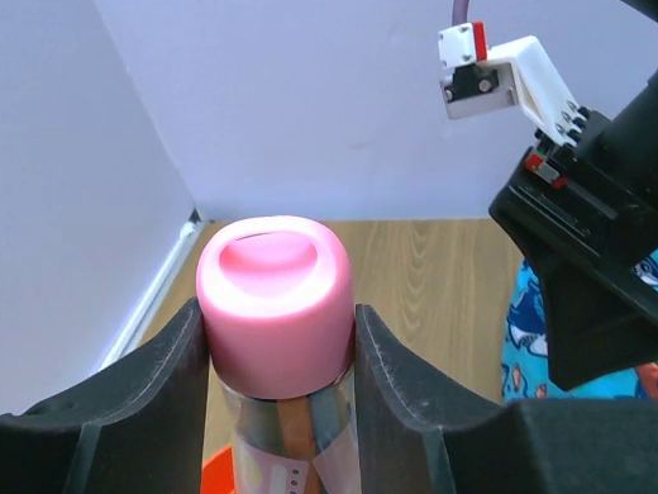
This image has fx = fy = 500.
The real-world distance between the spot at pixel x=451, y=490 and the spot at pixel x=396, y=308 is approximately 45.0 centimeters.
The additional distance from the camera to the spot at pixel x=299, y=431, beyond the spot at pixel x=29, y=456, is 8.5 centimeters.
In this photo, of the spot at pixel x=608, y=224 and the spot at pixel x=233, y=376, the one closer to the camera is the spot at pixel x=233, y=376.
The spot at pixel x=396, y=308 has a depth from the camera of 50.0 centimeters.
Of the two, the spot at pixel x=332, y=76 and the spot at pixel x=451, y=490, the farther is the spot at pixel x=332, y=76.
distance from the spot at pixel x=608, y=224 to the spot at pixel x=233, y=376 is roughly 19.0 centimeters
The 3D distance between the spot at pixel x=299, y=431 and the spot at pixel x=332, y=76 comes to 47.1 centimeters.
